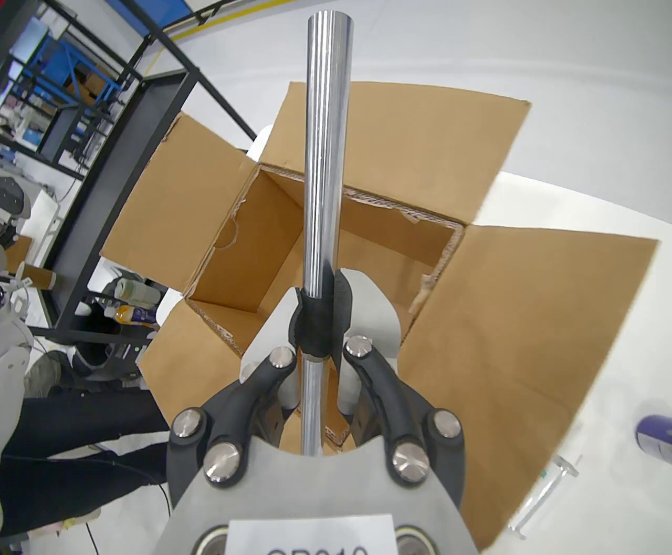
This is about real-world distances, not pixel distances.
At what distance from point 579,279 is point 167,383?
438 mm

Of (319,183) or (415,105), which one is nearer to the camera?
(319,183)

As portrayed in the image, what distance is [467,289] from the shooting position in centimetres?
21.3

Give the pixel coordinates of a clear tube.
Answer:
(546,489)

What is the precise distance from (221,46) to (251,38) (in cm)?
44.2

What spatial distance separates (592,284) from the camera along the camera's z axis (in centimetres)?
16.9

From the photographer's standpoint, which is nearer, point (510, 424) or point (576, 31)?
point (510, 424)

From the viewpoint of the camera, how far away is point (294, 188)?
38.5 centimetres

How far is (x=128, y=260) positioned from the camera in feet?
1.133

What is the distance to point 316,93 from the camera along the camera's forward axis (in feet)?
0.306

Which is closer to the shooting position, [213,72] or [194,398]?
[194,398]

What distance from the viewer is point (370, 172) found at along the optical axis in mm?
286

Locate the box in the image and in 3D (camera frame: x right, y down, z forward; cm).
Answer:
(378, 263), at (7.9, -2.0, 41.9)

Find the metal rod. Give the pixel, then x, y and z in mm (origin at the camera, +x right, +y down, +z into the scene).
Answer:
(323, 157), at (-3, -47, 101)

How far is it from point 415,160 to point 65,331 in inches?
34.89

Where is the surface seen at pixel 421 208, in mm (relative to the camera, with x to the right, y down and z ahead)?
(92, -67, 254)

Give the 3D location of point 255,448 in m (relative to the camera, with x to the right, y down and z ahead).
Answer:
(-0.018, 0.042, 0.061)

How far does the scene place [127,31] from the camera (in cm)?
277.2

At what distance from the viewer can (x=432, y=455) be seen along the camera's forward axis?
0.211ft

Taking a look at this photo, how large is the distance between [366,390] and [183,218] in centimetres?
38.0
